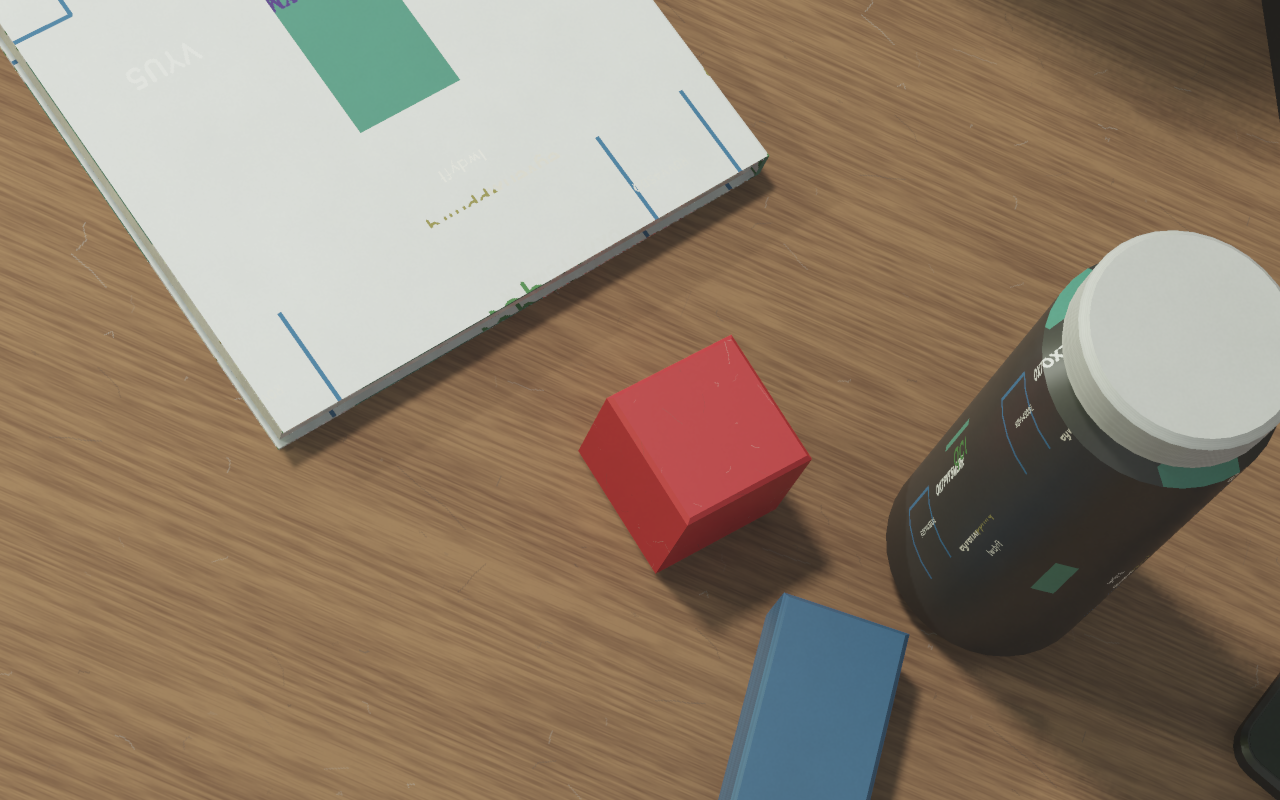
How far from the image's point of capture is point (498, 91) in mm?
858

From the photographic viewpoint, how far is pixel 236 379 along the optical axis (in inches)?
32.29

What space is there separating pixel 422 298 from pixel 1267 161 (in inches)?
10.41

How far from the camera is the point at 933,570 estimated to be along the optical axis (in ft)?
2.655

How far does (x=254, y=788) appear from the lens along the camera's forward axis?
78.0 cm

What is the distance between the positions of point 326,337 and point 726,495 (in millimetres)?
115

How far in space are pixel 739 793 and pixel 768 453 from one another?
88 mm

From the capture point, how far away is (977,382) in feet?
2.852

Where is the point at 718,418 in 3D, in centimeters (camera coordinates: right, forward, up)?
(2.0, 80.3, -0.5)

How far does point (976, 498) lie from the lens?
2.532 ft

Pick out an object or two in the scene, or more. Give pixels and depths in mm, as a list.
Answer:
- cube (693,453): 798 mm

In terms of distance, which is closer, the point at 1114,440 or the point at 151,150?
the point at 1114,440

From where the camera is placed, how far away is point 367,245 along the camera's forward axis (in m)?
0.831

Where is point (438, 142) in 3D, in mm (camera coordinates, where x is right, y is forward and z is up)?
(-55, 847, 71)

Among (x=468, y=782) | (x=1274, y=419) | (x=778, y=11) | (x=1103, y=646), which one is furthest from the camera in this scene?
(x=778, y=11)

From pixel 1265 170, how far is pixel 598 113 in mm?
205

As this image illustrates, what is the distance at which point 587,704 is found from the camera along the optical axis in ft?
2.650

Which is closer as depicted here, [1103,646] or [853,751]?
[853,751]
